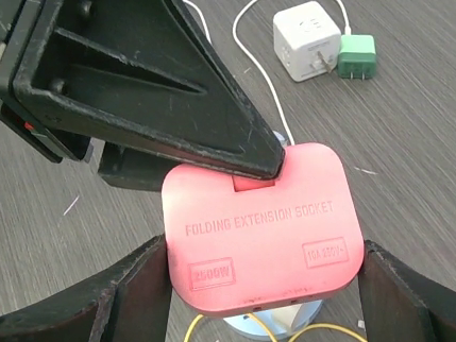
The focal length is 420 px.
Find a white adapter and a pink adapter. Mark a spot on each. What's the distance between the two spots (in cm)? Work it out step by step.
White adapter: at (306, 32), depth ≈ 43.1 cm
Pink adapter: at (256, 244), depth ≈ 13.6 cm
Difference across the image ≈ 19.4 cm
Depth difference = 43.1 - 13.6 = 29.5 cm
Straight-line distance = √(difference across the image² + depth difference²) = √(19.4² + 29.5²) = 35.3 cm
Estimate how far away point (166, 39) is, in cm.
14.4
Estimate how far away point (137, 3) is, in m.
0.14
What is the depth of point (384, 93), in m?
0.46
